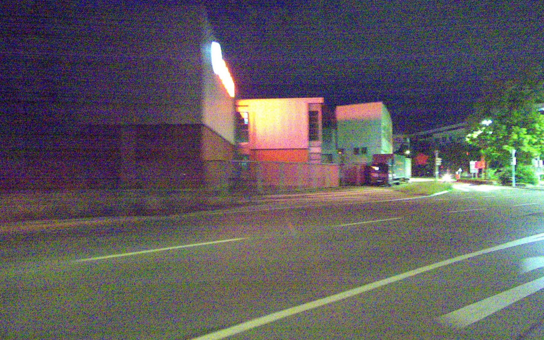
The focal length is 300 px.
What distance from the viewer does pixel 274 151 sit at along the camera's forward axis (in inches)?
1346

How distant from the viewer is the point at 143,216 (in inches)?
339

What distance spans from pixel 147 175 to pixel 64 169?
17.5 ft

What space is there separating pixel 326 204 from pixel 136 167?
42.5 feet

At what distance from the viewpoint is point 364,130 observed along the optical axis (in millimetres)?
45346

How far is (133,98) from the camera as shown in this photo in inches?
758

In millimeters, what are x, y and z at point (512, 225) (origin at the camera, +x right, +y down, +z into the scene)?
(6688, 1469, 8435)

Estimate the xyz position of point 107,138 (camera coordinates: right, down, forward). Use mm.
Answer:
(-10482, -1916, 19345)

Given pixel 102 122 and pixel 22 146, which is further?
pixel 102 122

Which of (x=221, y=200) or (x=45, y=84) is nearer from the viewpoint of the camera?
(x=221, y=200)

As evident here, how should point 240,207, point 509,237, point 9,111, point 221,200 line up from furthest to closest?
point 9,111, point 221,200, point 240,207, point 509,237

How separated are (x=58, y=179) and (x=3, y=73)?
7.31 m

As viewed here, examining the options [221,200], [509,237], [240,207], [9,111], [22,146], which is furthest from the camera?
[22,146]

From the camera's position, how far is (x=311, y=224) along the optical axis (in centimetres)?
792

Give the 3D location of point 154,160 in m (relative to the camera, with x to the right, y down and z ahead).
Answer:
(-7.45, -0.59, 19.30)

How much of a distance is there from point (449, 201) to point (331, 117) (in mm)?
34759

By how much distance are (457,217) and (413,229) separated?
3073 mm

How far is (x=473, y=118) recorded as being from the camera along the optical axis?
42444 millimetres

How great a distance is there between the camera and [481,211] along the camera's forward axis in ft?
36.8

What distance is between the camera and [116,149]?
1927 cm

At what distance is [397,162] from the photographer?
39132 millimetres

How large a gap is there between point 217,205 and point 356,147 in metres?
38.1

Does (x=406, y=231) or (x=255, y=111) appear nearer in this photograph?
(x=406, y=231)
